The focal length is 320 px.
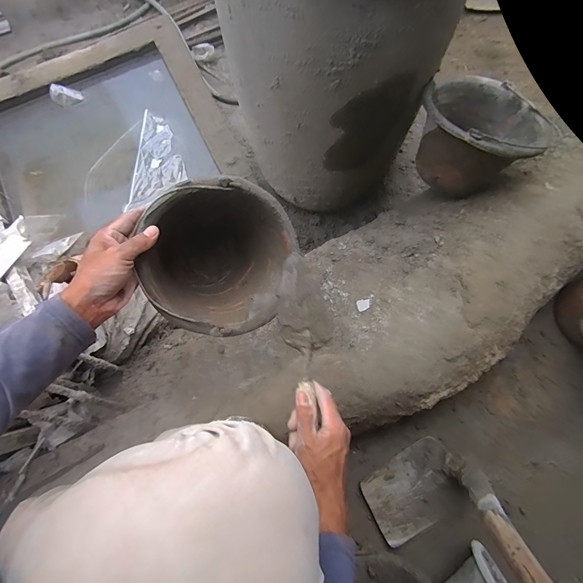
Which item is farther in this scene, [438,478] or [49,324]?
[438,478]

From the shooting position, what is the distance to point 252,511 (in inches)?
7.51

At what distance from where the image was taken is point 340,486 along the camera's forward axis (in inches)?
15.43

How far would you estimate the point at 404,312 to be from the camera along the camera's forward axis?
66.5cm

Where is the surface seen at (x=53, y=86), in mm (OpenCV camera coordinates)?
(-887, -765, 1195)

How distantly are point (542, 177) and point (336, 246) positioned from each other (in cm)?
47.7

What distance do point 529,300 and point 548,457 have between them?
1.461ft

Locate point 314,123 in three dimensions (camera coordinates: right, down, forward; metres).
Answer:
(0.048, -0.352, 0.672)

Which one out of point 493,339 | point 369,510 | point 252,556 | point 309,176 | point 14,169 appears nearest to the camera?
point 252,556

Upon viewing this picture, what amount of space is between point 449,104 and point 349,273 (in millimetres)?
447

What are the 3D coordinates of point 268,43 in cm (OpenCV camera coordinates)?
(-3.9, -41.8, 53.9)

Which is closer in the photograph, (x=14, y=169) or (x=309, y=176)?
(x=309, y=176)

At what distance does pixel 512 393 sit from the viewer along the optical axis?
84.6 cm

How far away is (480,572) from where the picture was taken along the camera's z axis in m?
0.60

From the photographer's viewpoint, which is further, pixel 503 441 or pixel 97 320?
pixel 503 441

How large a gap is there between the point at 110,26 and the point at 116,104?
54.2cm

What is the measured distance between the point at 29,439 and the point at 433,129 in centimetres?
111.9

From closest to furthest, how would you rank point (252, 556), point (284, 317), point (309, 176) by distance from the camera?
point (252, 556) → point (284, 317) → point (309, 176)

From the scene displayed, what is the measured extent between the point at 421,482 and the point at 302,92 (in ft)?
2.93

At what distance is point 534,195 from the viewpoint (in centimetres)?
69.4

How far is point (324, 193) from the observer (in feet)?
3.19

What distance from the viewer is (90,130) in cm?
125.0

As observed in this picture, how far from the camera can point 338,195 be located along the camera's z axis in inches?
38.73
